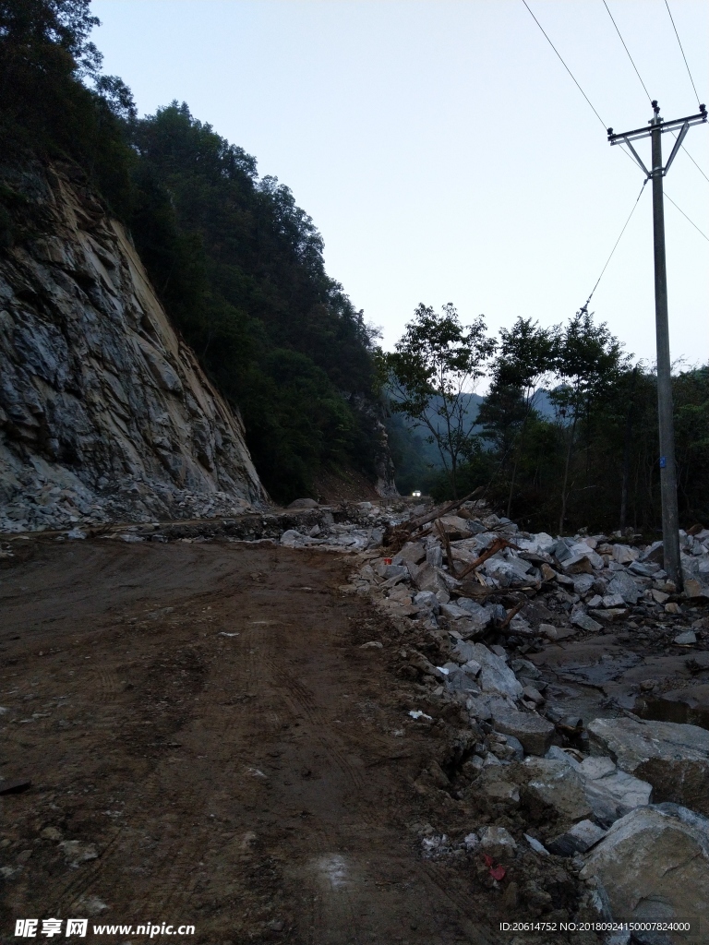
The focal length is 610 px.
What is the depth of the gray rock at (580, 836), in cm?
296.9
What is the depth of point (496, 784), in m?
3.448
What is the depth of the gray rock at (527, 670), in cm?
753.9
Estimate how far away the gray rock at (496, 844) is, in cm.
284.6
